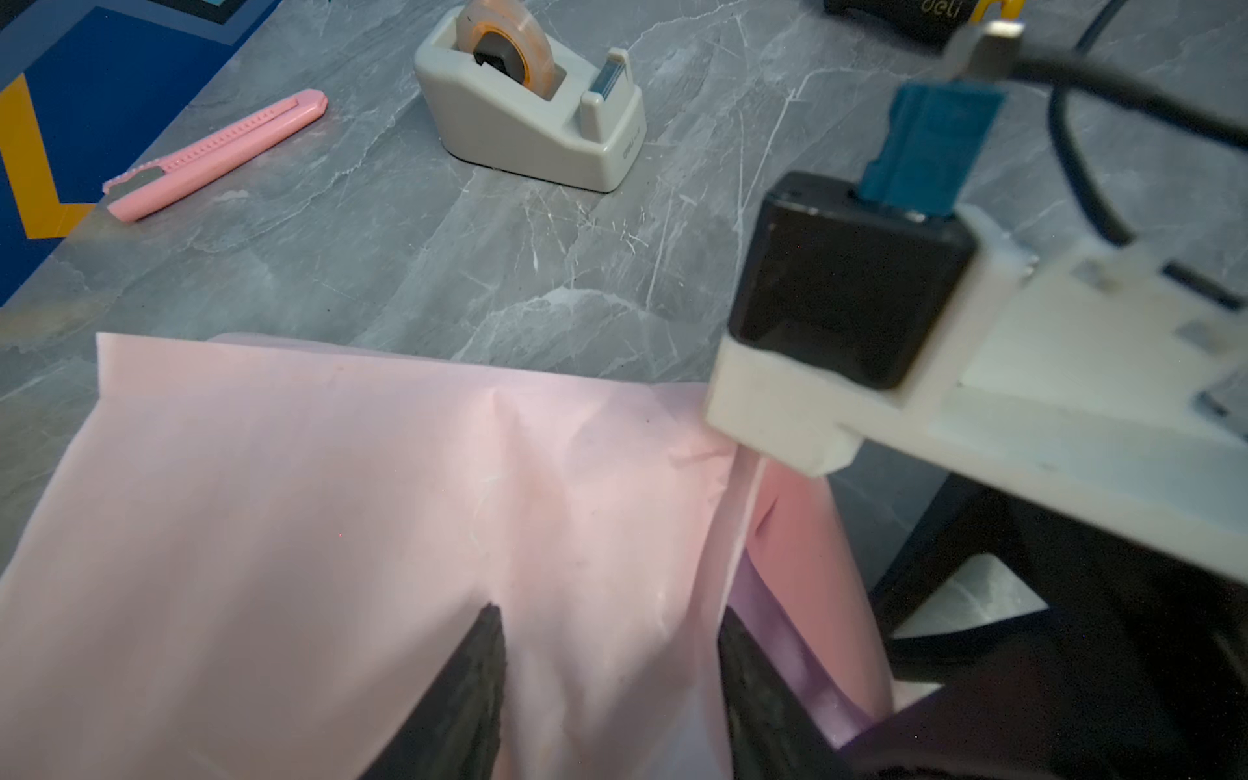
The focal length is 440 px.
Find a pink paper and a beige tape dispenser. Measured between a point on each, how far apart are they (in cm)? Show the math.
Pink paper: at (292, 510), depth ≈ 11.3 cm
Beige tape dispenser: at (539, 115), depth ≈ 22.0 cm
Gap across the image ≈ 16.4 cm
Depth gap = 22.0 - 11.3 = 10.7 cm
Straight-line distance = sqrt(gap across the image^2 + depth gap^2) = sqrt(16.4^2 + 10.7^2) = 19.6 cm
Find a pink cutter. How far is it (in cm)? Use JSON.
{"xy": [171, 177], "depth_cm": 27.2}
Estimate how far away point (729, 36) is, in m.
0.273
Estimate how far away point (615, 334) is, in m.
0.208
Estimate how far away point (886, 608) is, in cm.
13.4
